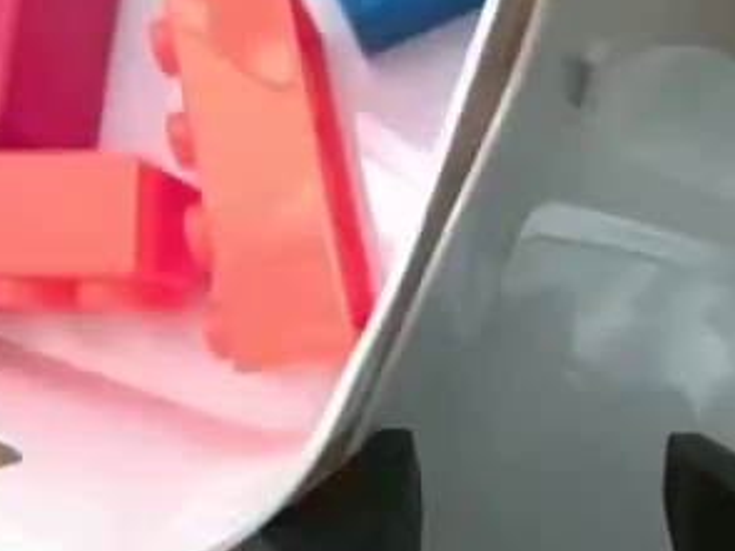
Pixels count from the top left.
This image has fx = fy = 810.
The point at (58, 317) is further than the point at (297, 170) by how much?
22 mm
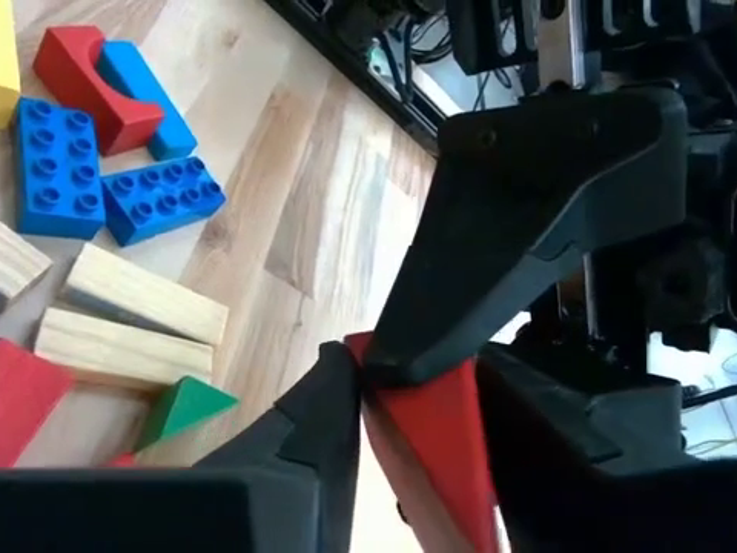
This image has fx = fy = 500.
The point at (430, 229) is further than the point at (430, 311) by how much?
22 mm
